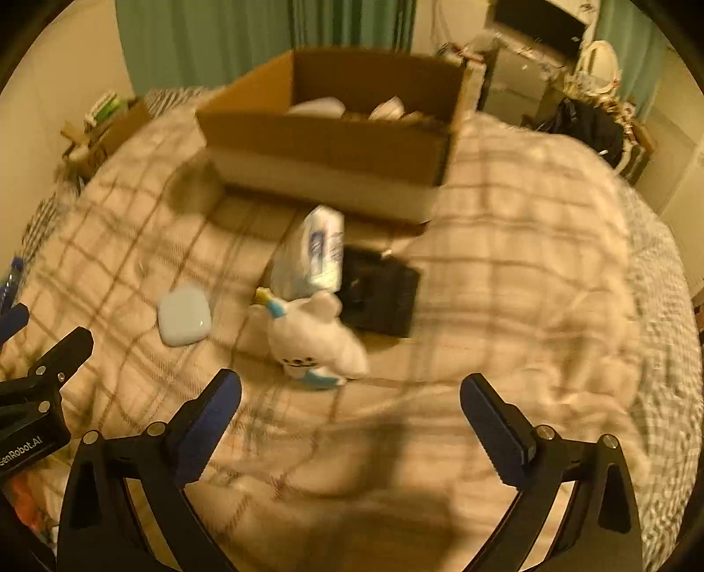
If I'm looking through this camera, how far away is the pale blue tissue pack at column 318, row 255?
14.5 cm
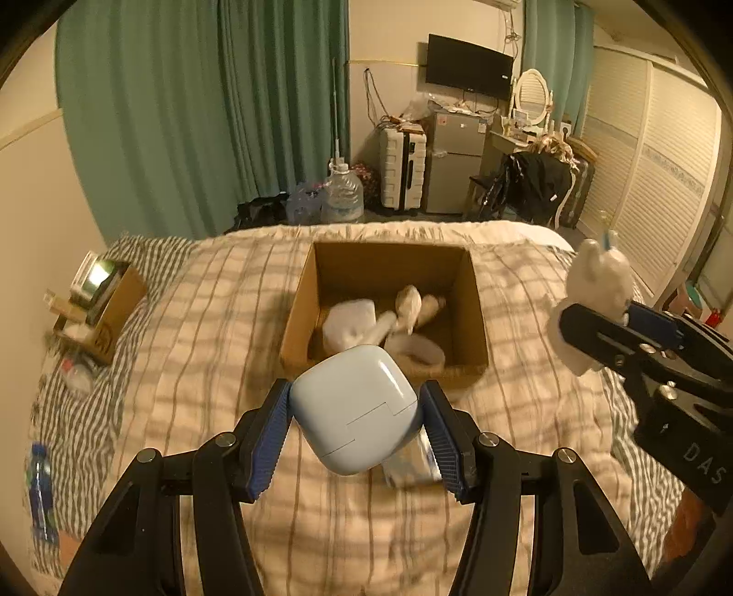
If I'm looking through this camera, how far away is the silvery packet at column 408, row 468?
25.9 cm
